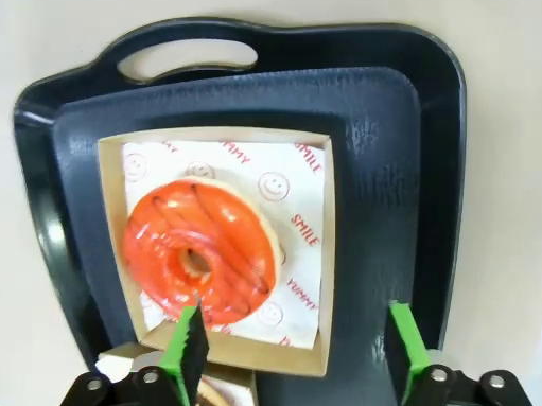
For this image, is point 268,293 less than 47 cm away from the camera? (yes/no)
yes
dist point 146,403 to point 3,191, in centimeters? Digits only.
29.9
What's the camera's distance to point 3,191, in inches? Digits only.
11.3
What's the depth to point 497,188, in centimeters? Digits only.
18.6
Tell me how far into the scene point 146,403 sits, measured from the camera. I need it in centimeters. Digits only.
8.2
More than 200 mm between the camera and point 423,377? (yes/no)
no
